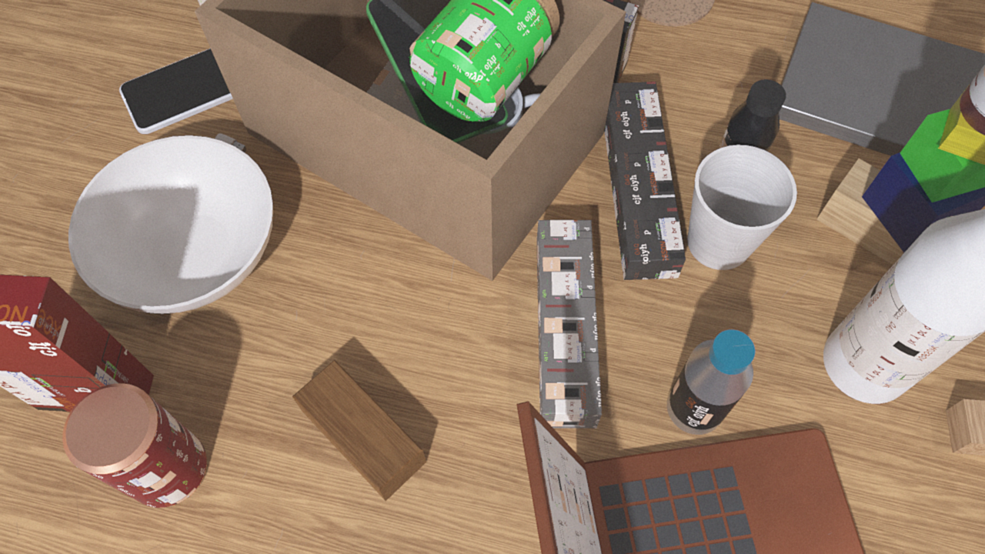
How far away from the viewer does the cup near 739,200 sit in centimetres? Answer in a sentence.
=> Along the camera's viewing axis, the cup near 739,200 is 77.9 cm out.
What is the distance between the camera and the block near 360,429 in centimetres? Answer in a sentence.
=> The block near 360,429 lies at roughly 67.3 cm from the camera.
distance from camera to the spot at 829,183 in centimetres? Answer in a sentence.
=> The picture puts the spot at 829,183 at a depth of 82.4 cm.
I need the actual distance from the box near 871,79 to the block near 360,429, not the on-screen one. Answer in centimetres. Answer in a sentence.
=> A straight line from the box near 871,79 to the block near 360,429 would be 61.5 cm long.
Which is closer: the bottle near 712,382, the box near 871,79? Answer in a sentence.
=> For the bottle near 712,382 versus the box near 871,79, closer to the camera is the bottle.
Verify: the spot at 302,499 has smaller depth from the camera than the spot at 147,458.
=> nope
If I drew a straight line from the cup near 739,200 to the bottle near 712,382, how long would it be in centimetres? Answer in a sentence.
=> The bottle near 712,382 lies at a distance from the cup near 739,200 of about 22.7 cm.
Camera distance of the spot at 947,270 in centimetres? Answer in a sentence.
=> The estimated depth of the spot at 947,270 from the camera is 55.4 cm.
